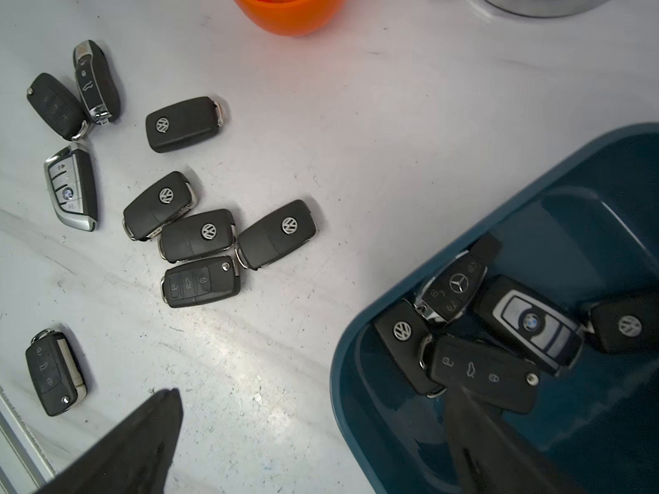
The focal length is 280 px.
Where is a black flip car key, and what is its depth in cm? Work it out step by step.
Position in the image: (54, 103)
Endpoints: (33, 80), (83, 134)
Span in the image = sqrt((83 - 33)**2 + (134 - 80)**2) = 74 px
Physical span ~ 6.7 cm
Distance from the camera = focal length * physical span / span in the image = 280 * 6.7 / 74 = 25.4 cm
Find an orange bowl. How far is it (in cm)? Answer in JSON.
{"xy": [293, 17], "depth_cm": 19.7}
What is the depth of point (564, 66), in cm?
21.7
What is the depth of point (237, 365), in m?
0.235
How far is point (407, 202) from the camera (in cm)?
22.6
